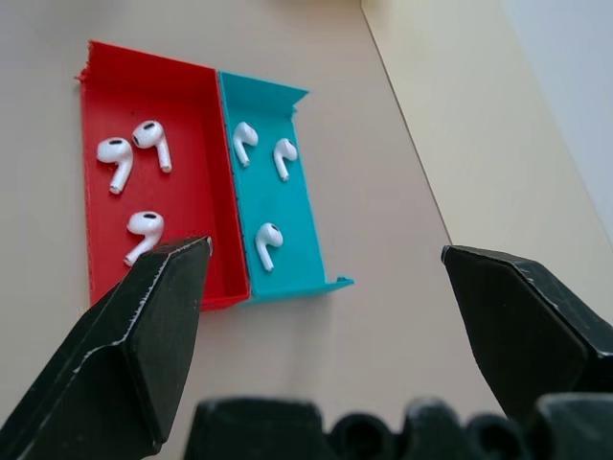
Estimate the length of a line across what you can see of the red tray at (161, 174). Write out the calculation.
Physical span ~ 8.1 cm
Opposite edges: (86, 179), (230, 171)
Apparent span = sqrt((230 - 86)**2 + (179 - 171)**2) = 144 px
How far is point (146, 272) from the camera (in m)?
0.070
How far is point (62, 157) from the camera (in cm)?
21.0
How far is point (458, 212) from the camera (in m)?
0.401
